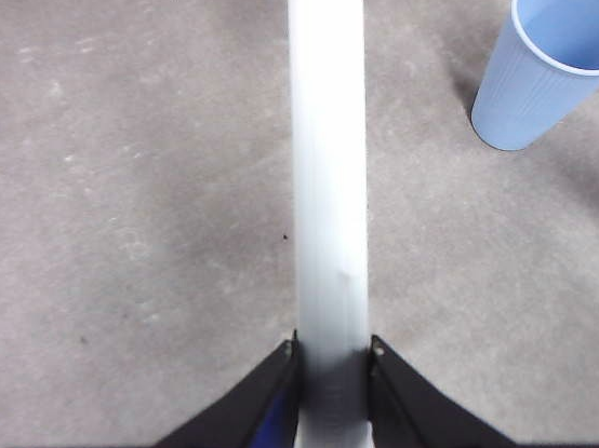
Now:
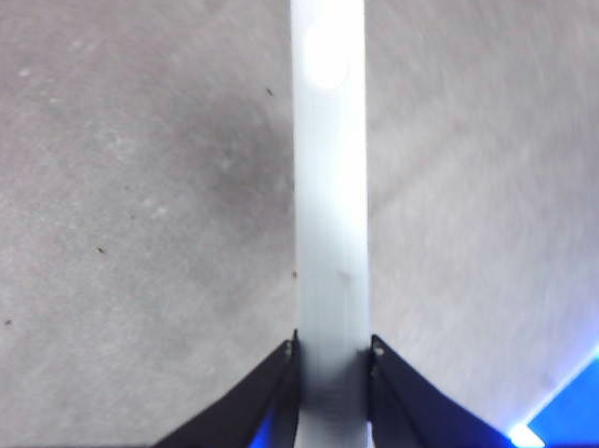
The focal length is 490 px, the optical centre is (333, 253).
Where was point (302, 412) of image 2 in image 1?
moved
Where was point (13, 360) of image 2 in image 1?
out of view
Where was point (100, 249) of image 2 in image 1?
[81, 339]
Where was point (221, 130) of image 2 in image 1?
[233, 259]
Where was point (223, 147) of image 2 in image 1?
[230, 275]
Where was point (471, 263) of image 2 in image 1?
hidden
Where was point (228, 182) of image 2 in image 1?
[225, 308]
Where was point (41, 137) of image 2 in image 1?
[65, 219]
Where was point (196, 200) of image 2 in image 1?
[190, 316]
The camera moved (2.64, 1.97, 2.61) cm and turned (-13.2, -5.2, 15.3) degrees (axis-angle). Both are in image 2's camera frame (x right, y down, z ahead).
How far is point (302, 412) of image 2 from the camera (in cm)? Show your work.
Match in image 1: it moved, so can't triangulate
Estimated depth: about 11.8 cm
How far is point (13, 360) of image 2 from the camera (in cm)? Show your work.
Match in image 1: out of view, so can't triangulate
Estimated depth: about 30.5 cm
